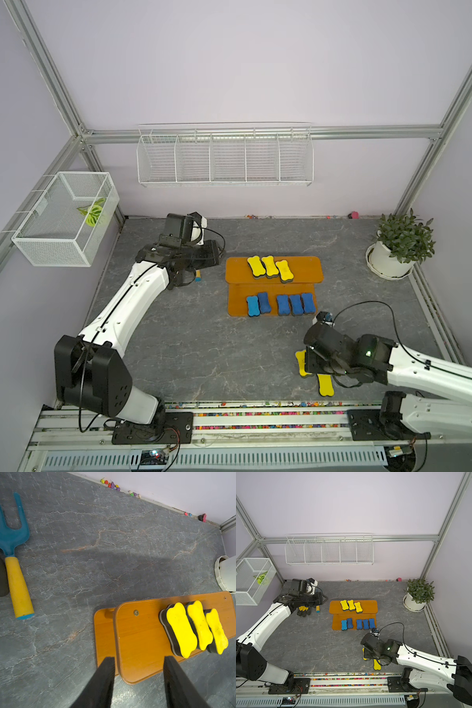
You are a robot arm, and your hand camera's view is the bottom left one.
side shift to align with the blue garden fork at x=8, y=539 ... 22.7 centimeters left
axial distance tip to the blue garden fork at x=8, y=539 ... 18.3 centimeters
